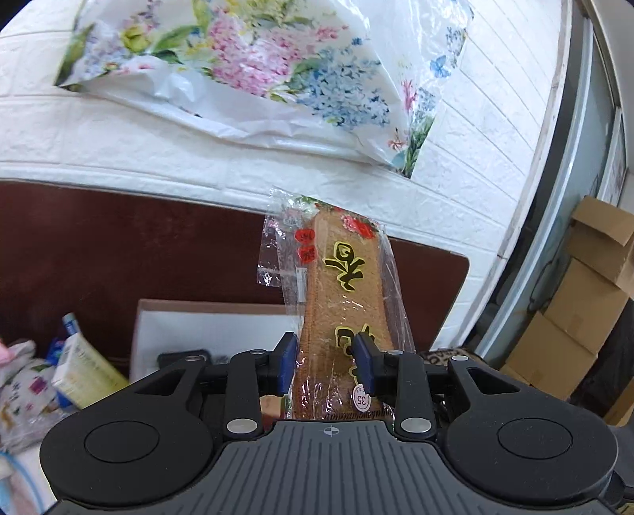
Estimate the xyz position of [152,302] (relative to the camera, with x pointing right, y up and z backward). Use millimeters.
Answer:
(-203, -38, -297)

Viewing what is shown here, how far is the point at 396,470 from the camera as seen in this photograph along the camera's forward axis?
0.047 meters

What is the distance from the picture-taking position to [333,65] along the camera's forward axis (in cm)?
25.5

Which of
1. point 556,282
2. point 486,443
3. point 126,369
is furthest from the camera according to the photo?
point 556,282

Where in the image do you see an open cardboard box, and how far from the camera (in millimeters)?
(197, 307), 330 millimeters

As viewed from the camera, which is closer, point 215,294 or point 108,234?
point 108,234

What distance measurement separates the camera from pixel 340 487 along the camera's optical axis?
0.143 feet

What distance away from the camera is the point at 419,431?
59 millimetres

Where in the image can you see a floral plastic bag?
[277,75]

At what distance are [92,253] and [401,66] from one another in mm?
410

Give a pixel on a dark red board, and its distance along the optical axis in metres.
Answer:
(118, 246), 0.263 metres

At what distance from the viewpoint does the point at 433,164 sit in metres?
0.458

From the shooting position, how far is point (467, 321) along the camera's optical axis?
77.9 centimetres

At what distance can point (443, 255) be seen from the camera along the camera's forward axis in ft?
1.678

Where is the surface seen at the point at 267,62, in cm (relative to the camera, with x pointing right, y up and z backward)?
(-6.1, 20.6, -23.8)

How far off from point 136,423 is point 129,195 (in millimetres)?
277

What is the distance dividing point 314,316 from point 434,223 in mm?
440

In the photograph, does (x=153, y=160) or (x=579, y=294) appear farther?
(x=579, y=294)

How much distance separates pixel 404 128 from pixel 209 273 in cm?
28.9

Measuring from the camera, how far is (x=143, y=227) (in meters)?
0.270
